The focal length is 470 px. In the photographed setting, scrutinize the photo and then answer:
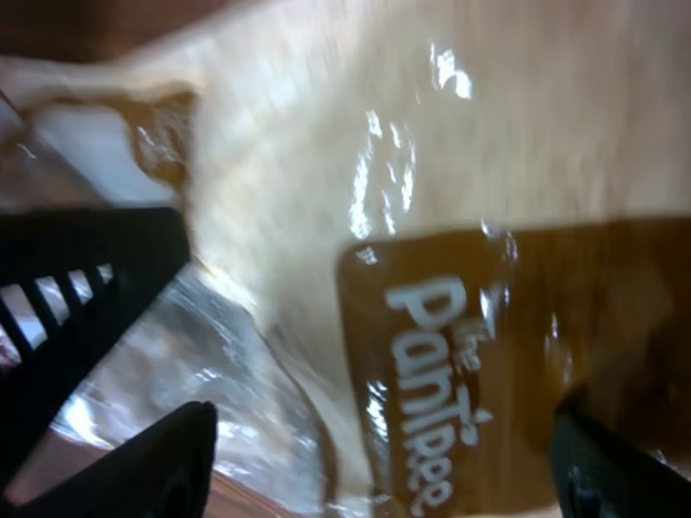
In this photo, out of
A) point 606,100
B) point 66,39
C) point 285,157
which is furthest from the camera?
point 66,39

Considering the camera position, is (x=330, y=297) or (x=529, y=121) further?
(x=330, y=297)

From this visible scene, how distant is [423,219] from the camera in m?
0.09

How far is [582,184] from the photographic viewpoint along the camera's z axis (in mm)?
78

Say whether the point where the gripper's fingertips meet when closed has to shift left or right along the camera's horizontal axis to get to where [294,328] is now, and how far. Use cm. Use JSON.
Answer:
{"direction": "left", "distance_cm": 2.0}

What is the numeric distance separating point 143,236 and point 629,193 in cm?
9.2

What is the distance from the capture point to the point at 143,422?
0.15m

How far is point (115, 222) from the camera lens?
91mm

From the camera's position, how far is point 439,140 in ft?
0.28

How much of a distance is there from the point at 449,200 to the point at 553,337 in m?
0.03

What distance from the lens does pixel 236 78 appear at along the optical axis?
10.2 cm

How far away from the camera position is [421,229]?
9.1 cm

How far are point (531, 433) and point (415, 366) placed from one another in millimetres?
29

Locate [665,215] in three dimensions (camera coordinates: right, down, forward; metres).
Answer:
(0.054, -0.007, 0.074)

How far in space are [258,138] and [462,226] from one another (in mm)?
48

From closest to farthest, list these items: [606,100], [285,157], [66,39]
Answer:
[606,100] < [285,157] < [66,39]

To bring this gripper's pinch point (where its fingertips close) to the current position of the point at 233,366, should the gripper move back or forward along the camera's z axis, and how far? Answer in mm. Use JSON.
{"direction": "forward", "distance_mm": 31}

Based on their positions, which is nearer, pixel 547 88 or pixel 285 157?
pixel 547 88

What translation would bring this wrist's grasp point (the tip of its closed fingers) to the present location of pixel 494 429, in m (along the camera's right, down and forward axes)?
(0.024, 0.002, 0.004)

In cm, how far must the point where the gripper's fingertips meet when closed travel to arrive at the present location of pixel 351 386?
1.7

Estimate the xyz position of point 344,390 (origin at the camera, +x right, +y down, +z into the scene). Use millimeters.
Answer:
(0, 31, 111)

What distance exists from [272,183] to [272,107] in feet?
0.05

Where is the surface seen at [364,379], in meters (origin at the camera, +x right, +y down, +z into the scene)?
(0.005, 0.028, 0.107)

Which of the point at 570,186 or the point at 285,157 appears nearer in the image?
the point at 570,186

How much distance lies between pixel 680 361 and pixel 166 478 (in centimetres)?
9.2

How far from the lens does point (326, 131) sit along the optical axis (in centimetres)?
9.5

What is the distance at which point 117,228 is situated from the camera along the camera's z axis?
0.301 ft
